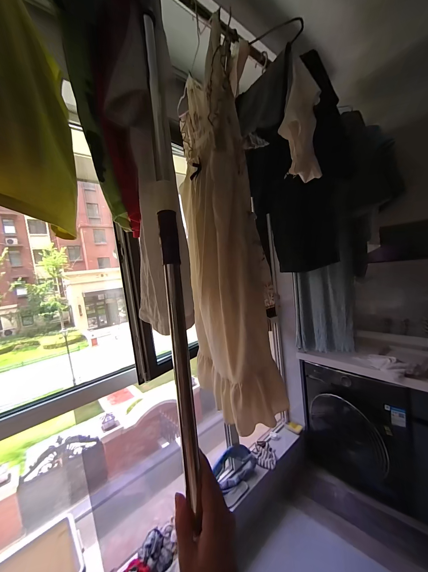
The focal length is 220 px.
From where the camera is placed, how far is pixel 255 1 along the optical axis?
968 millimetres

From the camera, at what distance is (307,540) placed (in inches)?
48.00

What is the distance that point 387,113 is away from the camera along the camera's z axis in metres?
1.090

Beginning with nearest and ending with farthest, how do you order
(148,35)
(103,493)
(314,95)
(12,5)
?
1. (148,35)
2. (12,5)
3. (314,95)
4. (103,493)

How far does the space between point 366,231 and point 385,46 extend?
85.4 cm

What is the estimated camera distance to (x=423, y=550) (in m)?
1.071

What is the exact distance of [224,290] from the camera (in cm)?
57.1

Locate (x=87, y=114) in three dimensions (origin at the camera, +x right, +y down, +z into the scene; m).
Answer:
(-0.189, -0.256, 0.329)

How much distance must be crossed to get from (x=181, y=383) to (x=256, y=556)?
1745 mm

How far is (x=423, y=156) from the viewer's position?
1301 millimetres

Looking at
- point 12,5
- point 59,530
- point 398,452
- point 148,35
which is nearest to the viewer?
point 148,35

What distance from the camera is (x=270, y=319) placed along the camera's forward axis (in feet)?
5.649

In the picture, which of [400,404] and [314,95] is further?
[400,404]

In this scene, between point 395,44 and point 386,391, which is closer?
point 395,44

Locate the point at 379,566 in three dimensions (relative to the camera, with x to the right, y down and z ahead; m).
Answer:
(0.773, 1.311, 1.032)

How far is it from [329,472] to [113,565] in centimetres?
130.2

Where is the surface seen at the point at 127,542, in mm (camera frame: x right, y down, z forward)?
(-465, 1376, 1185)

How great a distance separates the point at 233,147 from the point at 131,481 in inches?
78.29

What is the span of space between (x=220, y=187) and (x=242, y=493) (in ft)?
5.676

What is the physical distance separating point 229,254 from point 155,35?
39.4 centimetres

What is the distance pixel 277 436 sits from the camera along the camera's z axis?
1.697m

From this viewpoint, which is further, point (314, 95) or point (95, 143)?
point (314, 95)

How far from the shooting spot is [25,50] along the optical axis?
0.396 metres
